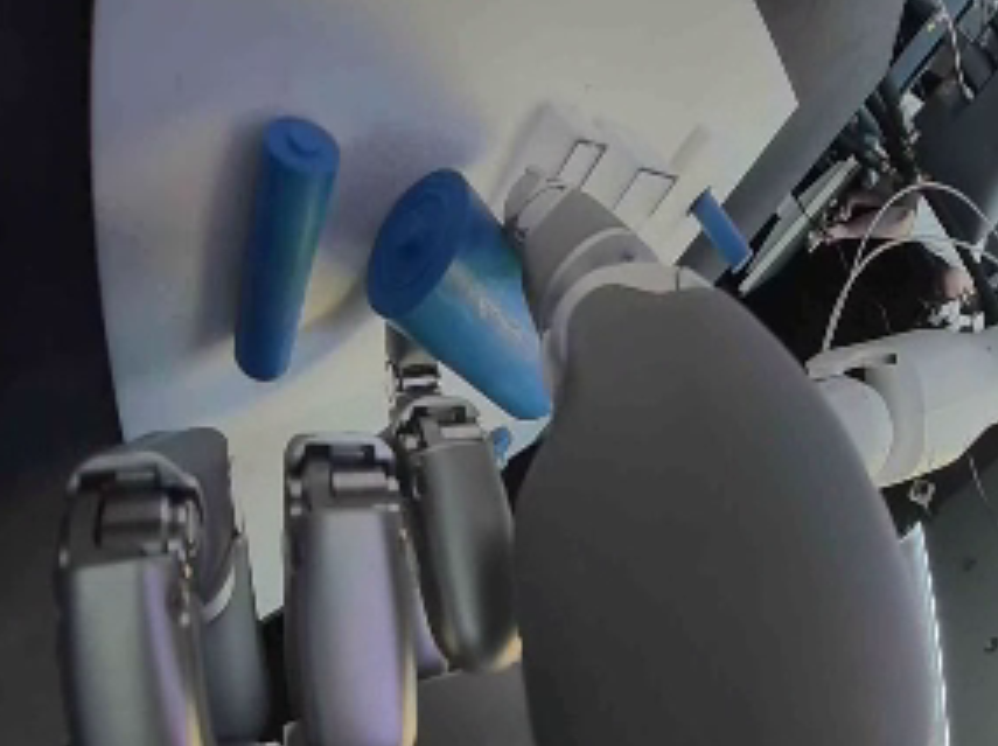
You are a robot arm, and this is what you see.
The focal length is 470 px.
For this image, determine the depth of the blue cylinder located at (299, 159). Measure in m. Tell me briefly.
Along the camera's viewing axis, the blue cylinder located at (299, 159) is 0.070 m out.
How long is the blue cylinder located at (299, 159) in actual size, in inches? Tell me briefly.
The longest measurement of the blue cylinder located at (299, 159) is around 1.9 in.
